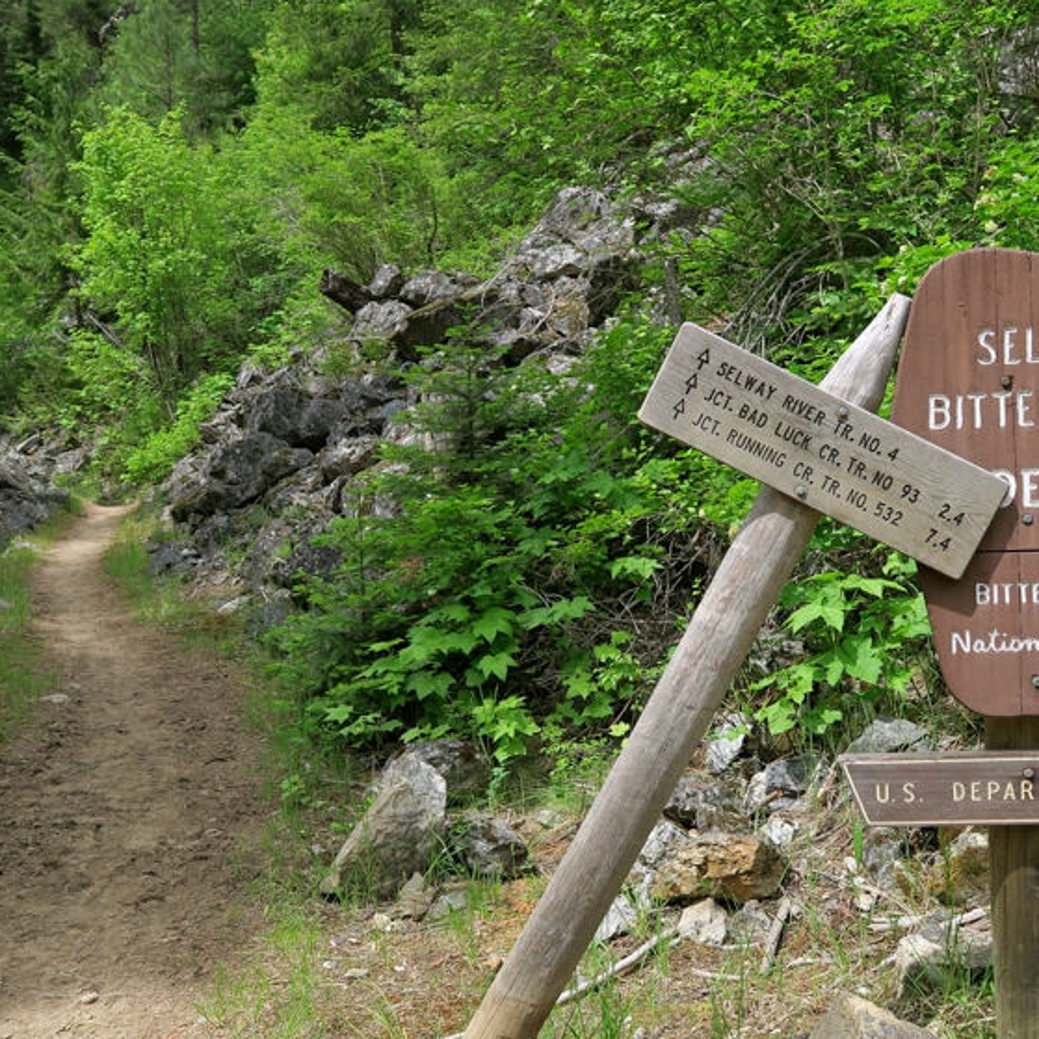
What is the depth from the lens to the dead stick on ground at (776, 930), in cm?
425.0
